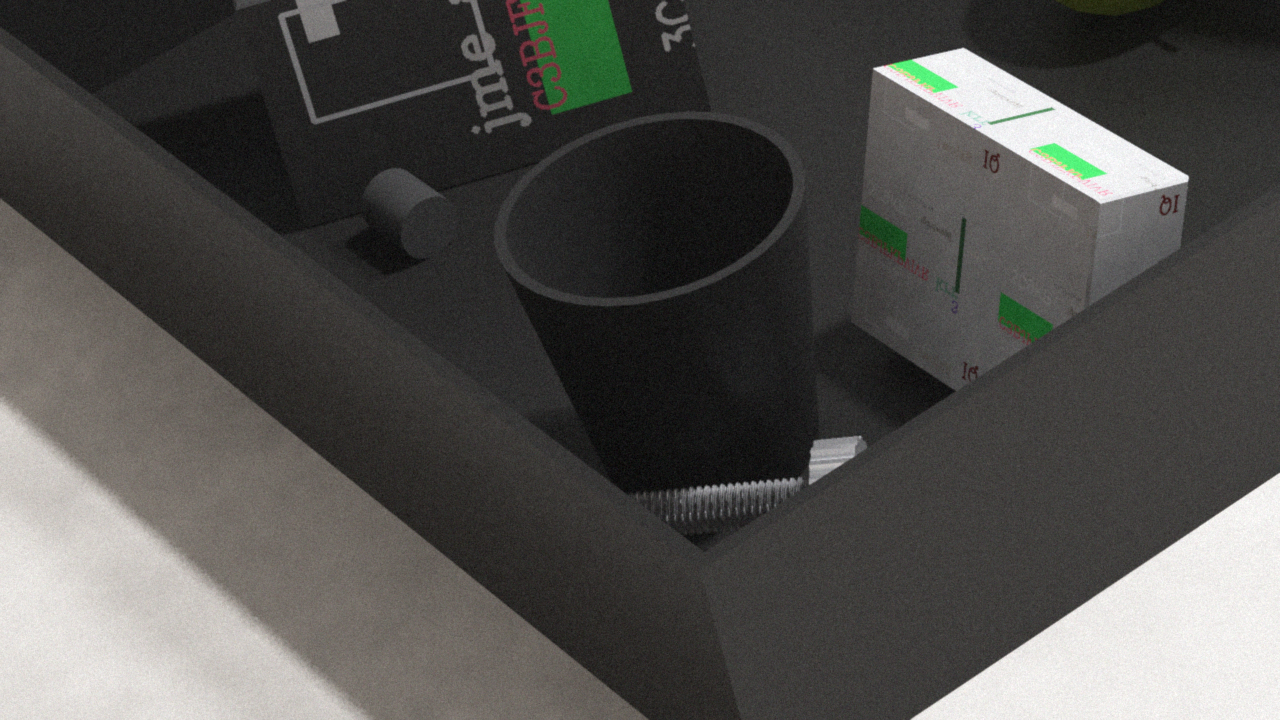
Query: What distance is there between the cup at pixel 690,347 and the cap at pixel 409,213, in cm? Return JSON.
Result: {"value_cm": 16.7}
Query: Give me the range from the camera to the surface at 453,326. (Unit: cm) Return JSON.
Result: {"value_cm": 122.9}
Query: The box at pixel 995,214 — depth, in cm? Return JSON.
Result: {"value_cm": 111.7}
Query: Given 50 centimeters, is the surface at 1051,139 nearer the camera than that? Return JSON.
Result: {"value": false}
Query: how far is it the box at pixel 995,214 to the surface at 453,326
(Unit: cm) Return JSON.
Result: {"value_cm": 17.7}
